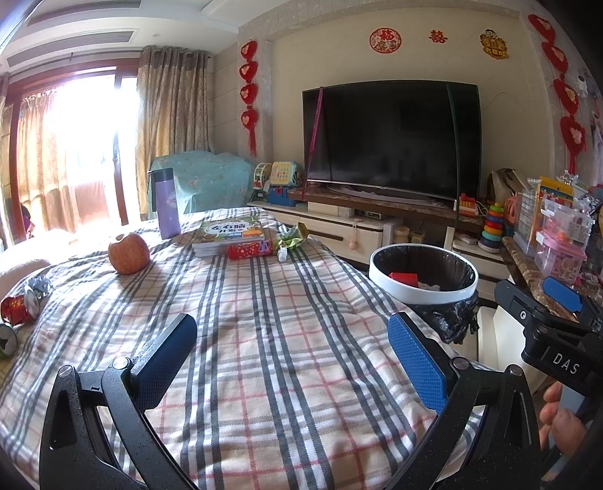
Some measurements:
As for the apple at (127, 253) and the white trash bin at (421, 292), the farther away is the apple.
The picture puts the purple flask at (167, 203) at a depth of 21.5 in.
Of the red packet at (250, 249) and the TV at (392, 139), the more remote from the camera is the TV.
Checking the spot at pixel (225, 69) against the small white bottle at (282, 255), the farther from the camera turns out to be the spot at pixel (225, 69).
The estimated depth of the plaid-covered table at (263, 339) from the camera is 9.8 in.
